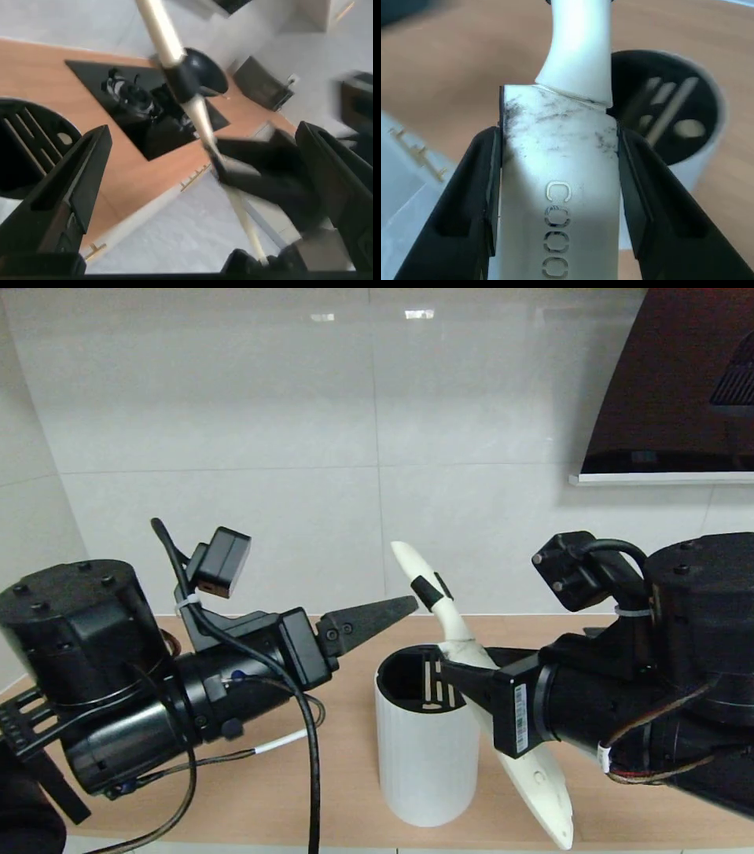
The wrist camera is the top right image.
<question>Give an estimate of the distance between the holder at pixel (672,106) and the surface at (730,264). In centimeters, please. No need to be exact.</question>
<answer>24</answer>
<question>Given 4 centimetres, is the surface at (661,223) nearer the camera than that?</question>
<answer>No.</answer>
<question>Please give distance of the blade at pixel (562,197) from the surface at (474,47). In centimeters, please. No need to be exact.</question>
<answer>65</answer>
